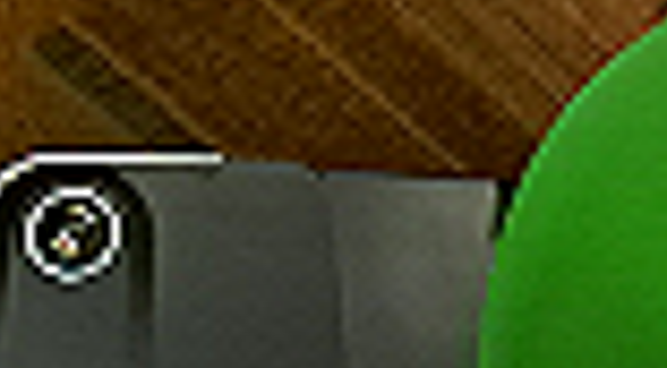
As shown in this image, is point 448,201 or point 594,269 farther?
point 448,201

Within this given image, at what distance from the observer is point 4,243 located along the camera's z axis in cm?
47.9

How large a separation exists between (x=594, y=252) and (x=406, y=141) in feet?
2.595

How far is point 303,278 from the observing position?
53.1 cm

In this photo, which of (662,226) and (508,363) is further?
(508,363)

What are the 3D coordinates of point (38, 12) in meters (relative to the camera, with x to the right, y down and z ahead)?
(-0.297, -0.174, 0.788)

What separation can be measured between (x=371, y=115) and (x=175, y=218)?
429 mm

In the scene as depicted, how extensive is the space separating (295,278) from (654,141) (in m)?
0.419

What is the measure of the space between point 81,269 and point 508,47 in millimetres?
687

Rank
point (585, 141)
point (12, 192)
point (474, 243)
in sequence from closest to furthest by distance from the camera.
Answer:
1. point (585, 141)
2. point (12, 192)
3. point (474, 243)

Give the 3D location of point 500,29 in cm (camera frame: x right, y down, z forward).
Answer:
(22.2, -20.5, 100.7)

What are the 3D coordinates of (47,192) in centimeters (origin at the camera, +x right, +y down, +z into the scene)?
(-17.6, 0.4, 49.2)

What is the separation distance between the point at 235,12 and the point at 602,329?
0.792m

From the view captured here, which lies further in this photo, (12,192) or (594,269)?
(12,192)

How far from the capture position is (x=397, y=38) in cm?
94.3

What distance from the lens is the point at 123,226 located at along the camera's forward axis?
505 mm

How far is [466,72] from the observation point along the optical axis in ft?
3.188

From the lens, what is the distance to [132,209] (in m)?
0.511

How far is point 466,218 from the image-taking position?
617 millimetres

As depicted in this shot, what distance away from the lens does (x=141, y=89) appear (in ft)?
2.660

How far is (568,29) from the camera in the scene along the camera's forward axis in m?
1.055

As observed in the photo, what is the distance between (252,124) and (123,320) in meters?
0.389

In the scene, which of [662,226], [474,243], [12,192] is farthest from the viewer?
[474,243]
